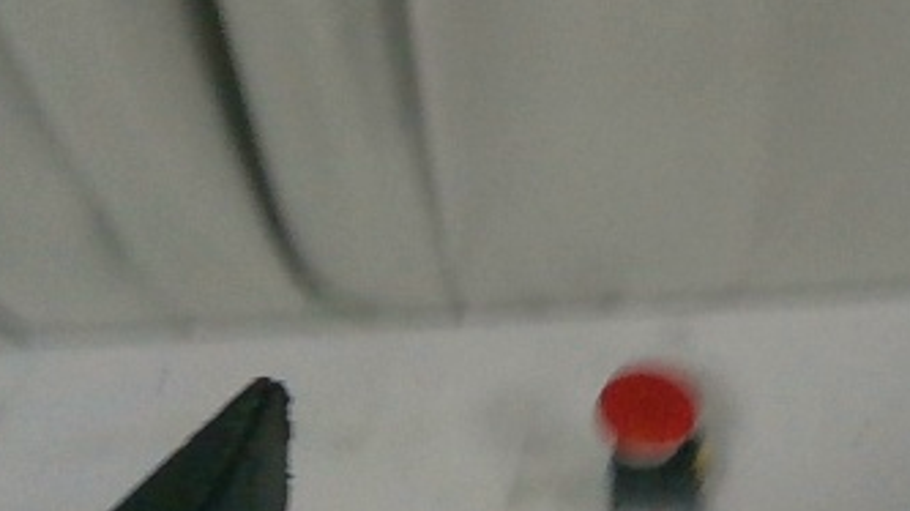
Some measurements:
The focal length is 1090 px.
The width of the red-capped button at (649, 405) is 3.5 cm.
